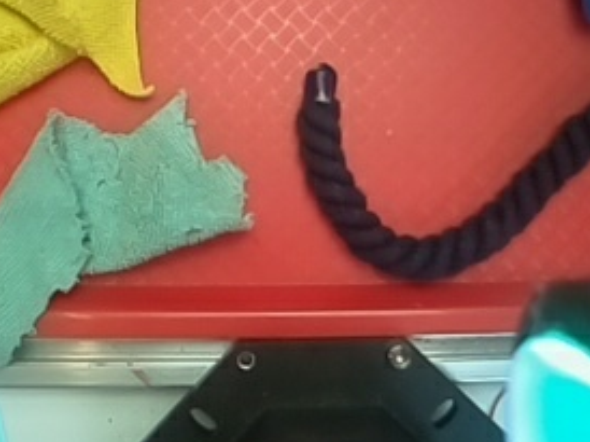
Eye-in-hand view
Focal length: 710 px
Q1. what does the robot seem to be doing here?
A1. probably handling cloths and rope

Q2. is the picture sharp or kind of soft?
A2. a bit soft and grainy

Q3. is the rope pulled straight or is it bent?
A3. it's bent into a curve.

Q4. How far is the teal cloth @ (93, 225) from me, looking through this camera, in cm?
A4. Approximately 28.5 cm

